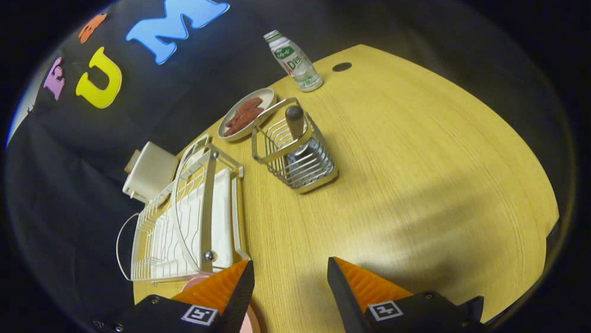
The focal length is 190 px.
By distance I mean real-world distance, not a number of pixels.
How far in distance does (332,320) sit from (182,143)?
2.766 ft

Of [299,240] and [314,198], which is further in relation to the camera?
[314,198]

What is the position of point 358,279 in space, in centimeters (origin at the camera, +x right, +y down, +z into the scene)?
(3.9, 7.7, 9.4)

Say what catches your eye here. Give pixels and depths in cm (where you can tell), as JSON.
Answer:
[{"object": "small cream box", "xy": [149, 171], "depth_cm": 51.4}, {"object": "small oval dish", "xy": [246, 114], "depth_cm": 50.3}, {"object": "small silver wire basket", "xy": [294, 154]}, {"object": "brown wooden handle", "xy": [295, 122]}, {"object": "white wire dish rack", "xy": [185, 226]}, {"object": "light wooden table", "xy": [410, 160], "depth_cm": 20.0}]

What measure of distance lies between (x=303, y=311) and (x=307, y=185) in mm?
178

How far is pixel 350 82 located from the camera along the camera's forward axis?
14.15 inches

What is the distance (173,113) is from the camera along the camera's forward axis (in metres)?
0.621

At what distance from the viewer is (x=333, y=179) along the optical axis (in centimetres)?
24.9

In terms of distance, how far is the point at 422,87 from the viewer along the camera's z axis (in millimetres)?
246

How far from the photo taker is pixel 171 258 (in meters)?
0.341

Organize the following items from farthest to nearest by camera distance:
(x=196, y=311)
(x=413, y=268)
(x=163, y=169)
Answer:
(x=163, y=169) → (x=413, y=268) → (x=196, y=311)

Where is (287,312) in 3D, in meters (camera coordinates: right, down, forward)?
(-0.008, 0.195, 0.167)

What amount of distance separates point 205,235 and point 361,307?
191mm

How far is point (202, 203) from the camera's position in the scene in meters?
0.233

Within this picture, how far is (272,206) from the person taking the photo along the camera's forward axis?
28.4 centimetres

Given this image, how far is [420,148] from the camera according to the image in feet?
0.652

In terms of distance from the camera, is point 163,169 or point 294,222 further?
point 163,169

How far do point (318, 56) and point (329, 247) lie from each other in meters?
0.619
